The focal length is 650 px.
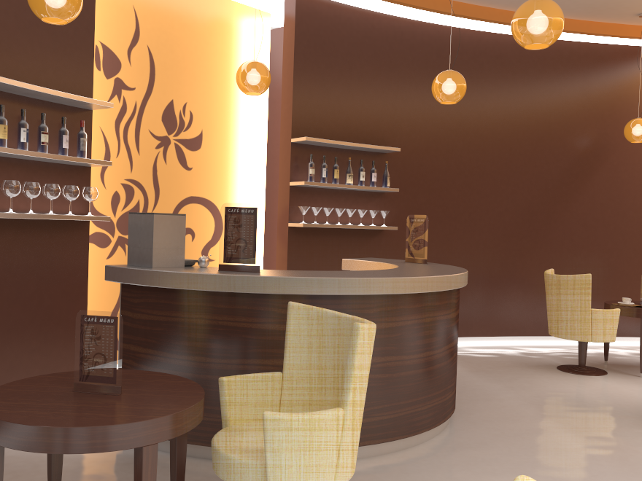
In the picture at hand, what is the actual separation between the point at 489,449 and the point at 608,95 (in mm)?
5752

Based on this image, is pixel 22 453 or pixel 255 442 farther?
pixel 22 453

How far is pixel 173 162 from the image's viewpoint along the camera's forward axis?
6.51 meters

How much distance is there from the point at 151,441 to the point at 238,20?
5.68m

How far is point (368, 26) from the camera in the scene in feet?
23.5

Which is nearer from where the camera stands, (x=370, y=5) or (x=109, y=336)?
(x=109, y=336)

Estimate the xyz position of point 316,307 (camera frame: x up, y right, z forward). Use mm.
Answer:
(-326, -20, 3128)

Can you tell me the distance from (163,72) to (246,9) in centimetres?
137

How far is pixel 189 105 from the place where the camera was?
6618 mm

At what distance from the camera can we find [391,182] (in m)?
7.41

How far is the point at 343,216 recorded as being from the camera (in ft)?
23.3

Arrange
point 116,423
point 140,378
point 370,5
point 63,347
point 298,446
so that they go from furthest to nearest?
point 370,5 > point 63,347 > point 140,378 > point 298,446 > point 116,423

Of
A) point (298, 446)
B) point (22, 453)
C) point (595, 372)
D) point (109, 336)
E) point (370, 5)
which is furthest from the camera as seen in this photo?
point (370, 5)

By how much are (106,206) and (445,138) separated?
3.97m

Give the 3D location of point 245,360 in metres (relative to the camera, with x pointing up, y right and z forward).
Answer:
(-0.69, -0.43, 3.71)

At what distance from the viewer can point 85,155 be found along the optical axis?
4.82 m

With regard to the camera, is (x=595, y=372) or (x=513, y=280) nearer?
(x=595, y=372)

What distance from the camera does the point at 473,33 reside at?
779 centimetres

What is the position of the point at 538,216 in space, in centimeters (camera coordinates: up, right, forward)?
(29, 270, 812)

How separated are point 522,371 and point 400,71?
353 cm

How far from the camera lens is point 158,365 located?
3.84m

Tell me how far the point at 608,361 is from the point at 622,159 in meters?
2.69

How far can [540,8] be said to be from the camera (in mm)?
3737
